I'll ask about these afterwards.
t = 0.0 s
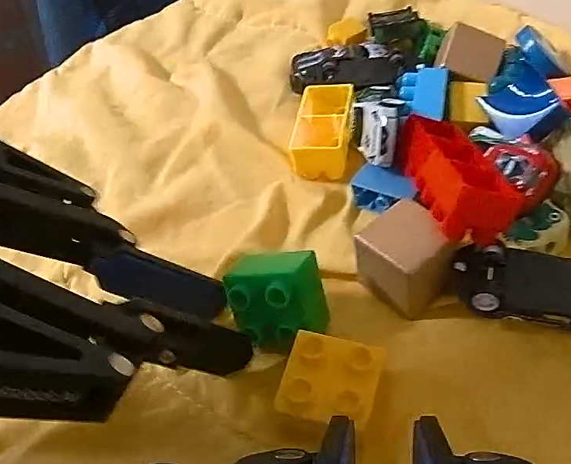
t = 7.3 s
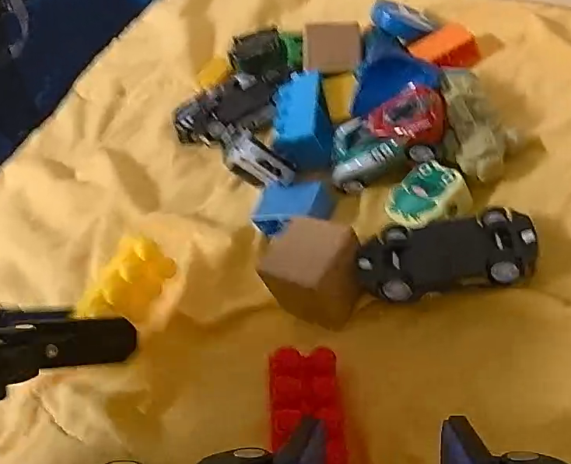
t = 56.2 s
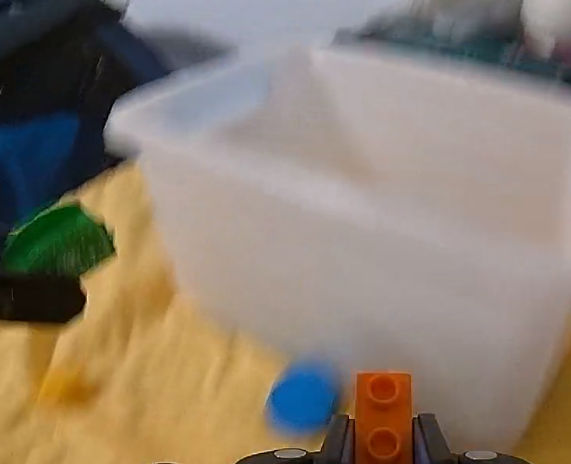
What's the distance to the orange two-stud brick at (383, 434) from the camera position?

approximately 4.6 inches

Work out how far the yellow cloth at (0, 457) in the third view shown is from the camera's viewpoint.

approximately 11.3 inches

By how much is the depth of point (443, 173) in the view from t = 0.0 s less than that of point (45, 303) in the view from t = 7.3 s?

4.2 inches

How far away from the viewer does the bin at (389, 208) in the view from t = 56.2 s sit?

approximately 8.3 inches

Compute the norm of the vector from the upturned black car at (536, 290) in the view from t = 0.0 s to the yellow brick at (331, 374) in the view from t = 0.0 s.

approximately 3.2 inches

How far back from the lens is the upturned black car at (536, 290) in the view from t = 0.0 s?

approximately 7.7 inches

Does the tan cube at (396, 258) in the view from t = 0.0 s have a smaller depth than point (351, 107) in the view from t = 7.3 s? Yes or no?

yes

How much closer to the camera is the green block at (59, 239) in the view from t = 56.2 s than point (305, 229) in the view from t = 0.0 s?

2.8 inches

